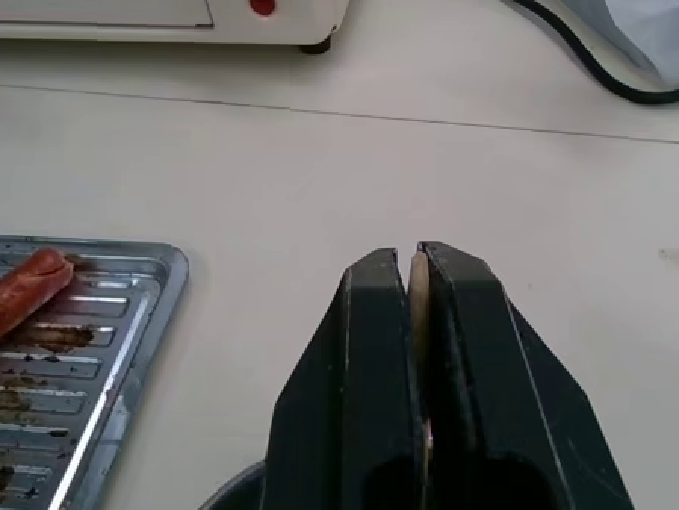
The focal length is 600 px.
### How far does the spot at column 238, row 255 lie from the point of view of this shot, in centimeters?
About 25.9 cm.

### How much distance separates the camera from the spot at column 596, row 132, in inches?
About 11.2 in.

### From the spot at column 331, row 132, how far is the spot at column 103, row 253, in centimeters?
About 12.5 cm.

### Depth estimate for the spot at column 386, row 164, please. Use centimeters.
About 28.7 cm.

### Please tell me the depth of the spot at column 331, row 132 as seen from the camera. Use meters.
About 0.307 m.

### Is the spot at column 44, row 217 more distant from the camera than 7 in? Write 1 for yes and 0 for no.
1

